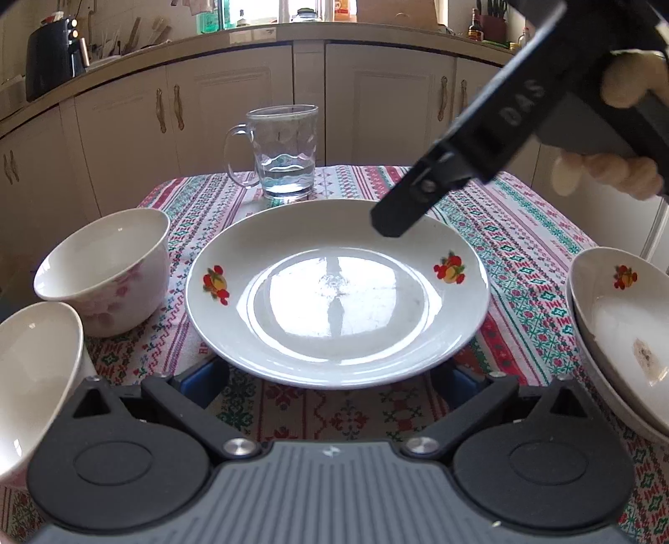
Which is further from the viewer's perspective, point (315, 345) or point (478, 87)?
point (478, 87)

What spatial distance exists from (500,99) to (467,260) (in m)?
0.12

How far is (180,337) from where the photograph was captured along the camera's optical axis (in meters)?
0.18

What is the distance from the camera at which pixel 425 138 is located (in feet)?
2.79

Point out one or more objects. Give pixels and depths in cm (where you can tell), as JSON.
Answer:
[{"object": "big white plate", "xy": [335, 293], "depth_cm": 19.8}, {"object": "glass mug", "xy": [284, 151]}]

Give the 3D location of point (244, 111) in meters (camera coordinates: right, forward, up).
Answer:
(-0.247, 0.767, 0.482)

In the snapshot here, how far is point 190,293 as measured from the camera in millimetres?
159

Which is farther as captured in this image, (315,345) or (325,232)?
(325,232)

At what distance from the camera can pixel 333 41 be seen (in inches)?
25.81

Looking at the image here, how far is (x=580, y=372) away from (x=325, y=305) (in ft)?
0.56

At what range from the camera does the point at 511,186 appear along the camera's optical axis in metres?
0.38

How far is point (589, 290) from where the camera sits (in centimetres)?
17.2

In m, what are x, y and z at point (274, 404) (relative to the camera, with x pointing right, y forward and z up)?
(-0.028, 0.144, -0.060)

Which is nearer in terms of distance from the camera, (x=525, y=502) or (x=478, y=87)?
(x=525, y=502)

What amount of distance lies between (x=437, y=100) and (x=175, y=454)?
3.226ft

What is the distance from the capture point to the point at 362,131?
0.83 m

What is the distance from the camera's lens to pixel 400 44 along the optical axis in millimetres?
660

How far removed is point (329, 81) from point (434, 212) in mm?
653
